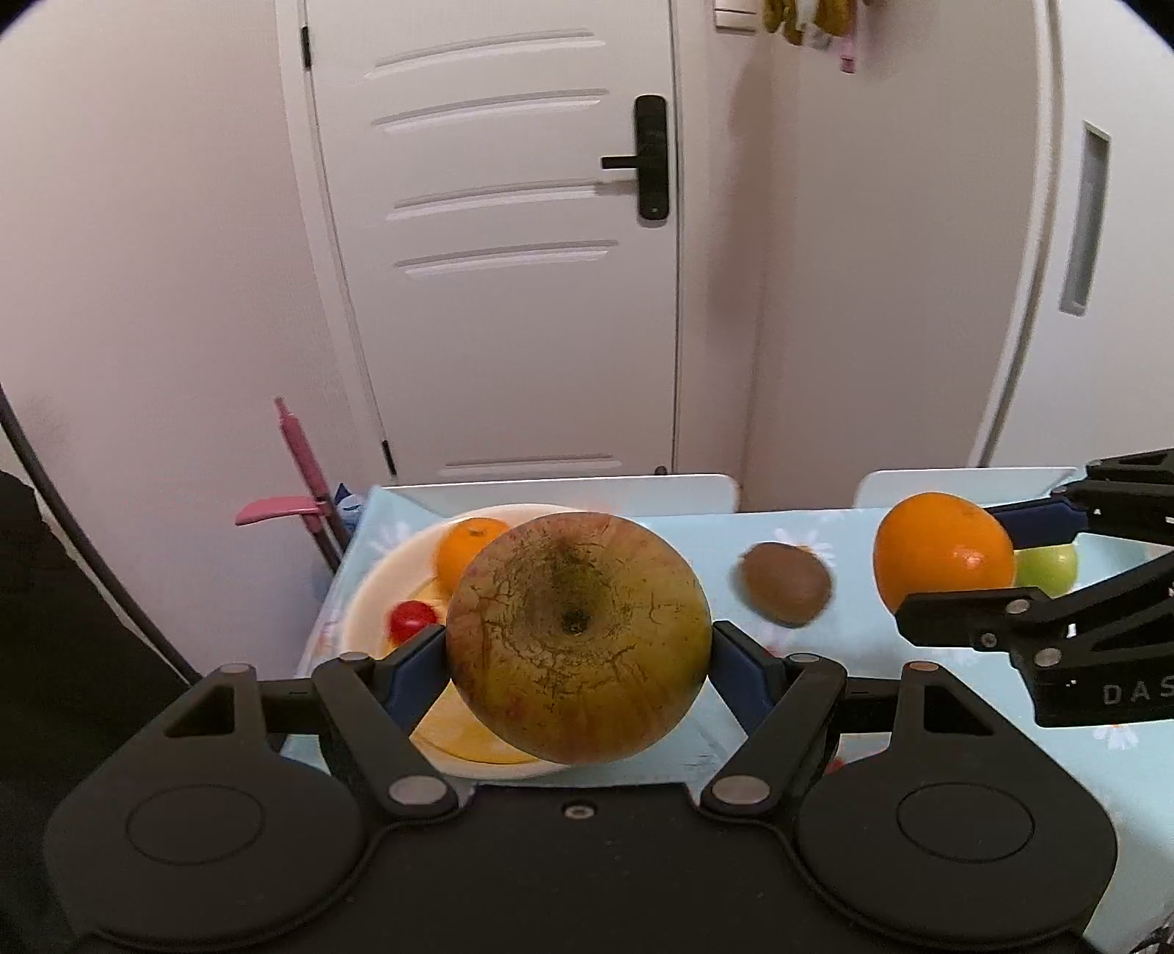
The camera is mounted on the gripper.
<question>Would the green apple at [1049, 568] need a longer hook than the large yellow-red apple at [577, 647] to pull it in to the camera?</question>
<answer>Yes</answer>
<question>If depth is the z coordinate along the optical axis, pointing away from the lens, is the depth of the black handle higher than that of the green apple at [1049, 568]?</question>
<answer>Yes</answer>
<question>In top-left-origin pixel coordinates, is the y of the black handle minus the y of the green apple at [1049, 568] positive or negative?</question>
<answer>Negative</answer>
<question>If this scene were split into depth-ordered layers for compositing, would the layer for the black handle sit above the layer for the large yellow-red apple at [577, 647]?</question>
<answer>No</answer>
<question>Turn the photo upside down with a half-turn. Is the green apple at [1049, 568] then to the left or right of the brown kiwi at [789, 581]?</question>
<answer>Left</answer>
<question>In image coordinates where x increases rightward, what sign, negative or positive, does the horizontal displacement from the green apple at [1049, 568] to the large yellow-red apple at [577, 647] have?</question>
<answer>Negative</answer>
